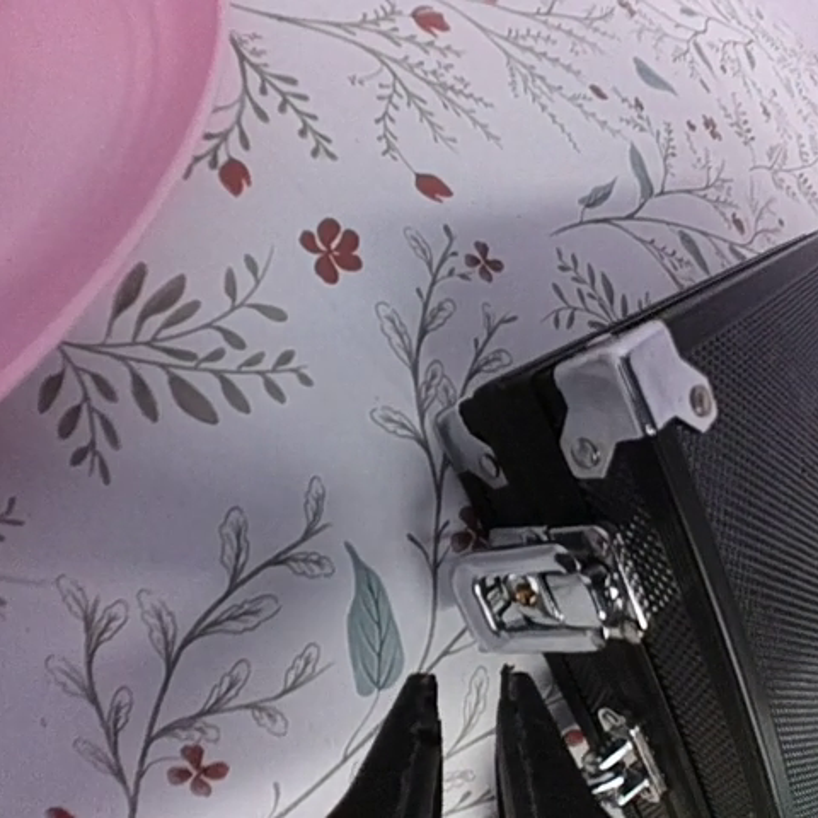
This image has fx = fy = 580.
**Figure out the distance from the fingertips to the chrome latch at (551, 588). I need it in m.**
About 0.028 meters from the chrome latch at (551, 588).

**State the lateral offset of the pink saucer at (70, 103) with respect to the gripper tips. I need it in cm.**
Just about 9.3 centimeters left.

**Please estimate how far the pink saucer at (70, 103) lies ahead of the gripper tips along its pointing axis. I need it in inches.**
2.3 inches more.

